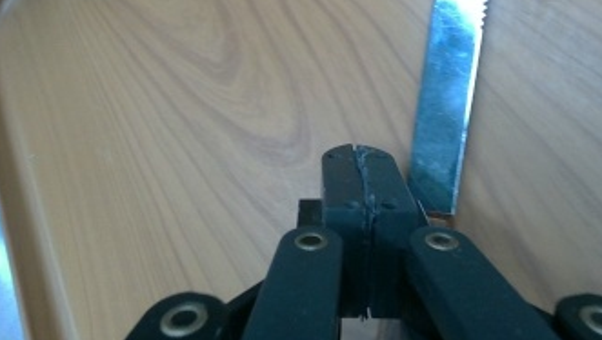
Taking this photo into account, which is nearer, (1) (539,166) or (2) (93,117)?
(1) (539,166)

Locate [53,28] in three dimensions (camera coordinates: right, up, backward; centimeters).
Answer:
(-14.1, 8.1, -22.9)

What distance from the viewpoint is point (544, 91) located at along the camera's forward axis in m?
0.099

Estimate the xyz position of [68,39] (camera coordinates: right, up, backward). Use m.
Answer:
(-0.127, 0.072, -0.218)

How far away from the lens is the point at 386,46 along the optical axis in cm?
12.4

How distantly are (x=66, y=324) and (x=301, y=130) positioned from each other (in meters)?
0.123

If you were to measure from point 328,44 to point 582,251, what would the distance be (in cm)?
9.5

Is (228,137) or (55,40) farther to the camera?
(55,40)

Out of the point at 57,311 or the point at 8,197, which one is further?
the point at 8,197

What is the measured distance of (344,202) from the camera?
78mm

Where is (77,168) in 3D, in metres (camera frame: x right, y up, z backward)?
(-0.102, 0.001, -0.185)

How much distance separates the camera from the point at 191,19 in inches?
6.74

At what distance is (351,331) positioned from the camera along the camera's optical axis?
3.94 inches

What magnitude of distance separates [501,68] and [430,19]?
2.8 centimetres

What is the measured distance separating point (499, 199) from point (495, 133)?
1.8 cm

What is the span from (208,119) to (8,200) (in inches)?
4.53

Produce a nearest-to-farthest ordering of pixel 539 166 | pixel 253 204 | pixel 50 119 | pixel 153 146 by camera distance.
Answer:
pixel 539 166 → pixel 253 204 → pixel 153 146 → pixel 50 119

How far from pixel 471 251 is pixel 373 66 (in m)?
0.075

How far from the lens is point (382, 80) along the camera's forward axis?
0.397ft

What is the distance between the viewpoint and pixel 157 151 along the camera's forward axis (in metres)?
0.162

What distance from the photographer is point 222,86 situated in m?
0.153

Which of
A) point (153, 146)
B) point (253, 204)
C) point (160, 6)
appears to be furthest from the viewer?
point (160, 6)

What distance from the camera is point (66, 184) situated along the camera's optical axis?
186mm
